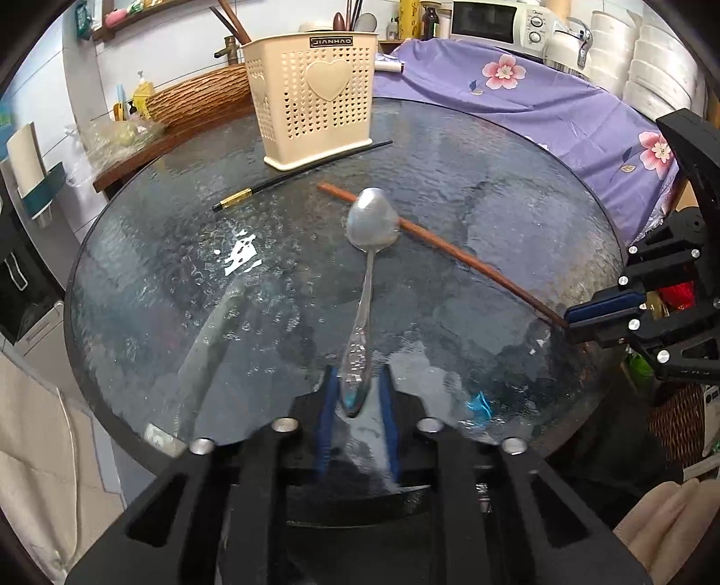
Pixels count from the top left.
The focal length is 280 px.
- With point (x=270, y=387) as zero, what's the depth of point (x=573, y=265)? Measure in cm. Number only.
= 5.4
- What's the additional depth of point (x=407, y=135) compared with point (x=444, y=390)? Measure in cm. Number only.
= 22.1
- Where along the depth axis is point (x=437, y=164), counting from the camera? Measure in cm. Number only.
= 28.3
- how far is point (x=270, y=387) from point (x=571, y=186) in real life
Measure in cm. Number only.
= 44.3
